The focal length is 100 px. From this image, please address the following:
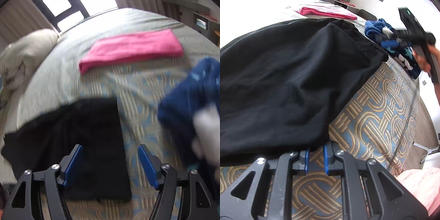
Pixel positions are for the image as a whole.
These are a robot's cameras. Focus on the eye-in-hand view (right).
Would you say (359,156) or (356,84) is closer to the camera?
(359,156)

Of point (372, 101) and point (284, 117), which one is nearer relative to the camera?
point (284, 117)

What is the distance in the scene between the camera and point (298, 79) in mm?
120

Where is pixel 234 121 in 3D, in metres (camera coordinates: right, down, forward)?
(-0.111, 0.014, 0.084)

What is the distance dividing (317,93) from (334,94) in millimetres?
24

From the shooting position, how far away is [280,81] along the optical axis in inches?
4.71

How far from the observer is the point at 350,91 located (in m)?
0.15

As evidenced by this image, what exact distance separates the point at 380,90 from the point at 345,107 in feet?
0.31

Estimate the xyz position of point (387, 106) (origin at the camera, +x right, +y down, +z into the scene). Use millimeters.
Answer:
(110, -6, 177)

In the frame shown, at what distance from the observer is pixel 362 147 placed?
13.3 centimetres

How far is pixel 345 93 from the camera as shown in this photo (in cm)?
14.5

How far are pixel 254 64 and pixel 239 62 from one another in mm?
28

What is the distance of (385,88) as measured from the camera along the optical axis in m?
0.19

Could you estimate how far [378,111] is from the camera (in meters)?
0.17

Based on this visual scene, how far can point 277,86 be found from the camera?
11.7 cm
